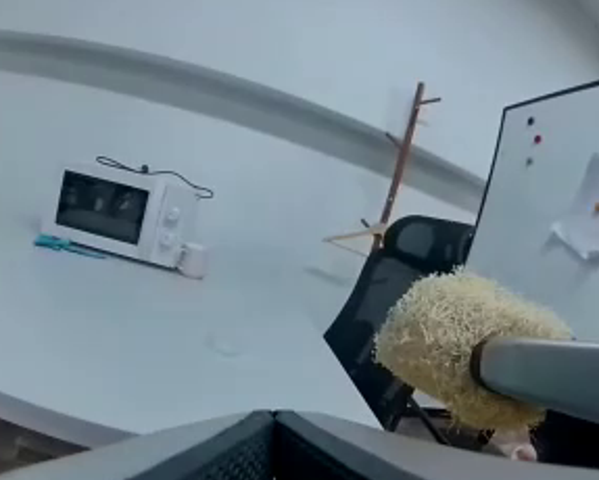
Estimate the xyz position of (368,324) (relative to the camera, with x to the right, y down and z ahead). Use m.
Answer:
(0.225, 0.271, 0.990)

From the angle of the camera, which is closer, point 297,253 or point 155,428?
point 155,428

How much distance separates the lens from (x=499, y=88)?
1.411 metres

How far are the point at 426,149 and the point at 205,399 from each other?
1.353 metres

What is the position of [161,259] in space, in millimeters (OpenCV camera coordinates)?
(-395, 55, 849)

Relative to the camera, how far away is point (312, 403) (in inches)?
17.40

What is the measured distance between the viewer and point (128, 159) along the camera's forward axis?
1199 millimetres

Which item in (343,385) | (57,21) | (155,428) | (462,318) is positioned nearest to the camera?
(462,318)

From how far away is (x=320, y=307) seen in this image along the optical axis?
150.2cm

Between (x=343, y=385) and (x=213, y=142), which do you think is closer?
(x=343, y=385)

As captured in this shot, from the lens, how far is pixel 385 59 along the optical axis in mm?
1263

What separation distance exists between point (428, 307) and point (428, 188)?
153.2cm

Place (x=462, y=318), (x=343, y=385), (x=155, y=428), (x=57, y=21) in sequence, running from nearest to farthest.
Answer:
(x=462, y=318)
(x=155, y=428)
(x=343, y=385)
(x=57, y=21)

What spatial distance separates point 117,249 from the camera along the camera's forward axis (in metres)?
0.815

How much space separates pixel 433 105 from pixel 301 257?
0.919m

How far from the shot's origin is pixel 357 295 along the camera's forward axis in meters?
1.115

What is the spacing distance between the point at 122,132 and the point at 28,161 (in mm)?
462

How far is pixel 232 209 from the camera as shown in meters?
1.329

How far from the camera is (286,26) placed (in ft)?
3.786

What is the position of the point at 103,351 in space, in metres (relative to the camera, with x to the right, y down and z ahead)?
(-0.284, 0.162, 0.390)

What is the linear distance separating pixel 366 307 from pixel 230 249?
0.638 metres

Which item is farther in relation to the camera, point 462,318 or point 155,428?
point 155,428

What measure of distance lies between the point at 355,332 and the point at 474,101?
4.067ft
